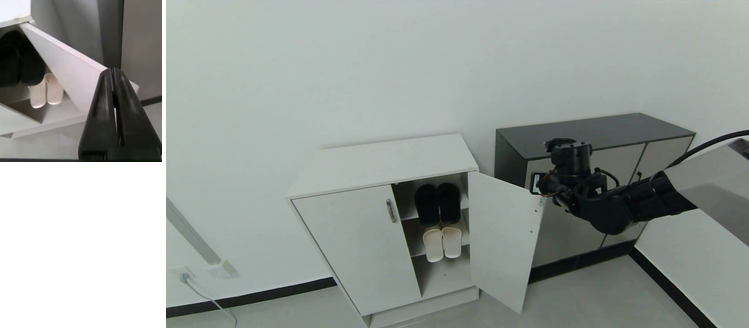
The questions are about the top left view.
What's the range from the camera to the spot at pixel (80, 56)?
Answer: About 0.247 m
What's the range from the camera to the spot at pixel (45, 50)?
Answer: About 0.343 m
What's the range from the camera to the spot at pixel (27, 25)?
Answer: About 0.315 m
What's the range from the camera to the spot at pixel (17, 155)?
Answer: About 1.092 m
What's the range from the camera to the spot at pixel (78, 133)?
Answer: About 1.101 m
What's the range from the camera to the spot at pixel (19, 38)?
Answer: About 0.563 m
